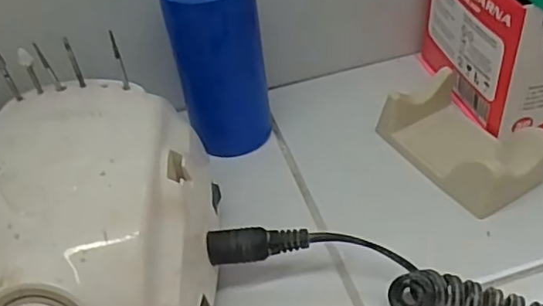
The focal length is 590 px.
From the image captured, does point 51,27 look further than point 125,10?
No

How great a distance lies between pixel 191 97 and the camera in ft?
1.110

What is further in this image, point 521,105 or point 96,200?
point 521,105

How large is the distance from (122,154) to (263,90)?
125 millimetres

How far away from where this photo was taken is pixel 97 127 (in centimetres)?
25.7

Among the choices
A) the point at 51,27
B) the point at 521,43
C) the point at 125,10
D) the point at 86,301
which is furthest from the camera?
the point at 125,10

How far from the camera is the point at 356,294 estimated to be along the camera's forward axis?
0.907ft

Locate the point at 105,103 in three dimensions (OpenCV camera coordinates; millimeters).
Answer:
(-75, -22, 272)

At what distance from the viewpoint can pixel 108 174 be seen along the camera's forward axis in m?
0.236

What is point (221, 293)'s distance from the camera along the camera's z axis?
27.7cm

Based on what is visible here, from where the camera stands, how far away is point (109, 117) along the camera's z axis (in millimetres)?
263

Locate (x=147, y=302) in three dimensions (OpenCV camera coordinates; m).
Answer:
(-0.047, 0.056, 0.220)

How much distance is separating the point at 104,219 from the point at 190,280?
4.4 centimetres

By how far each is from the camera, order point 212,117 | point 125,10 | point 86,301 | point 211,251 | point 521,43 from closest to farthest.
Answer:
1. point 86,301
2. point 211,251
3. point 521,43
4. point 212,117
5. point 125,10

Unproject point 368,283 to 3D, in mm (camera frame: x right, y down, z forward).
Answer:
(47, 64, 283)

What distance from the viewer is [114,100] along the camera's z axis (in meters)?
0.273

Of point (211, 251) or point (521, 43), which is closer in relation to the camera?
point (211, 251)

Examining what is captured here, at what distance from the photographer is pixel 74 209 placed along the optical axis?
0.225 meters

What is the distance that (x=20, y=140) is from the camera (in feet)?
0.823

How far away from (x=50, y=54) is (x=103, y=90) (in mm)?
145

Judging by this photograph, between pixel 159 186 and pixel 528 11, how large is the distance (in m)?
0.194

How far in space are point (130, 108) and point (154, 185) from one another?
0.046 meters
